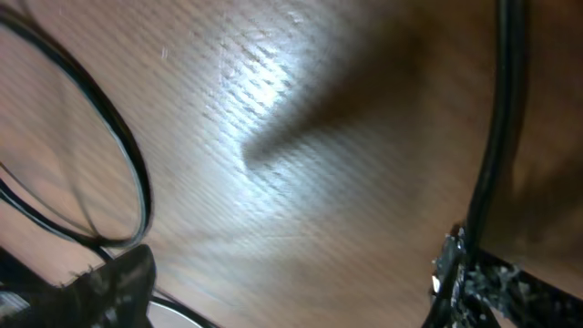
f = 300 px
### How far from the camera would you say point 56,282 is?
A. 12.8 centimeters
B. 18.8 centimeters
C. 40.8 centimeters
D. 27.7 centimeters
D

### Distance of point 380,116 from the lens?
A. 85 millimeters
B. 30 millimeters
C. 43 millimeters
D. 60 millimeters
A

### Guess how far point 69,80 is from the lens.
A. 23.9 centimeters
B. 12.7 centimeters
B

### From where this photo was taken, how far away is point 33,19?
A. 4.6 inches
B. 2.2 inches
A

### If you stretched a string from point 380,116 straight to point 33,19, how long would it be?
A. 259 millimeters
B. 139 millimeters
B

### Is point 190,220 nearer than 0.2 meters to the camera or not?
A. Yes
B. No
A

